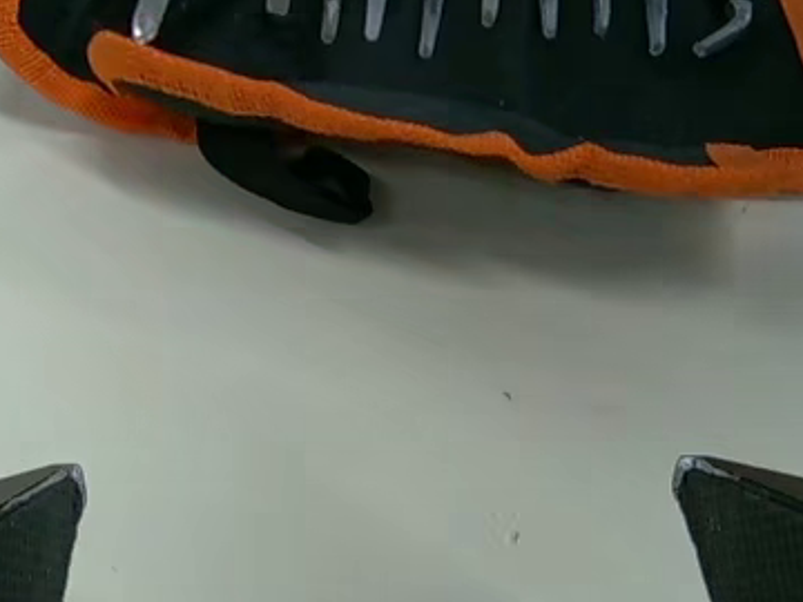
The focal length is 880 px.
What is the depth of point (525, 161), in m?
0.181
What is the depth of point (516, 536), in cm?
16.2
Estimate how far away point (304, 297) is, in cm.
20.0
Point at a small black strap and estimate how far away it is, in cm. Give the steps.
Position in the image: (317, 183)
Edge pixels: (197, 137), (370, 203)
Size in pixels = √((370 − 197)² + (203 − 137)²) = 185 px
Physical size ≈ 4.4 cm
Distance = focal length × physical size / size in pixels = 880 × 4.4 / 185 = 20.9 cm
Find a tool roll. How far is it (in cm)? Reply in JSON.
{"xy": [536, 21], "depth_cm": 22.9}
